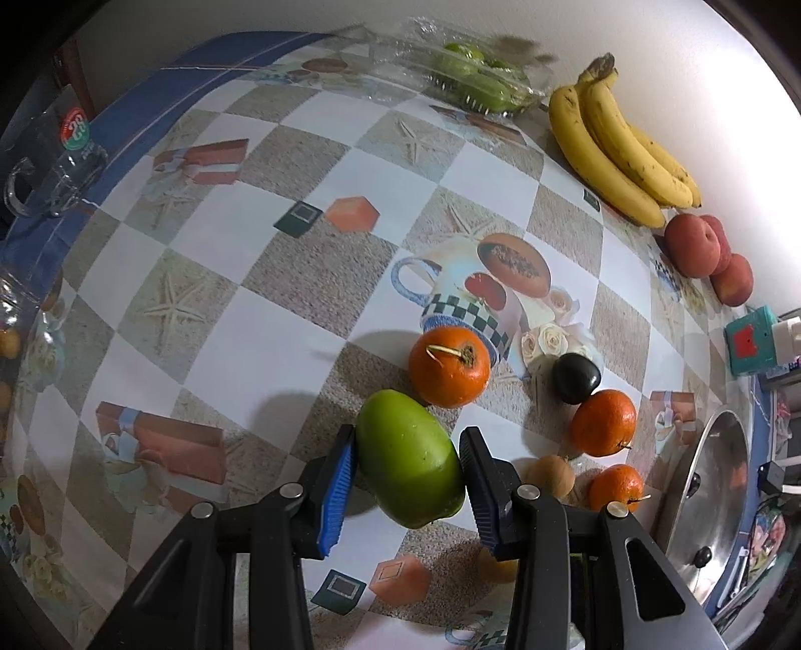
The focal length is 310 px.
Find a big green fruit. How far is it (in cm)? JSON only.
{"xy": [410, 466], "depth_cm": 9.5}
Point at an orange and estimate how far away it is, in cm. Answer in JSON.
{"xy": [605, 420], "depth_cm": 13.1}
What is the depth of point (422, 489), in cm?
9.4
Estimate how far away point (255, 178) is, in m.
0.160
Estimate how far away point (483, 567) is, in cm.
12.9
